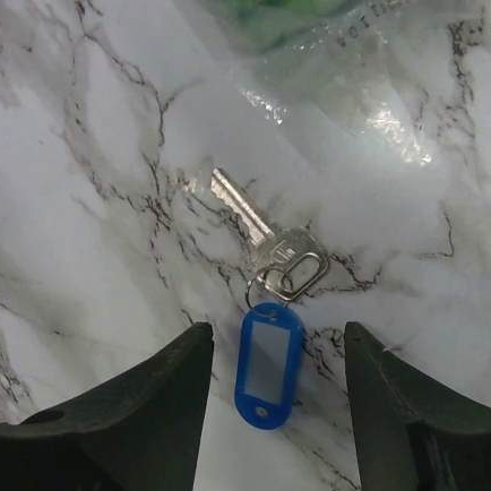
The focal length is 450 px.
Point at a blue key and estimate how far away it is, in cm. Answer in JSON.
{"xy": [273, 333], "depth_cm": 15.6}
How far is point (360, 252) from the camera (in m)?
0.149
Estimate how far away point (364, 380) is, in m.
0.101
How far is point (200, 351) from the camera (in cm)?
12.6
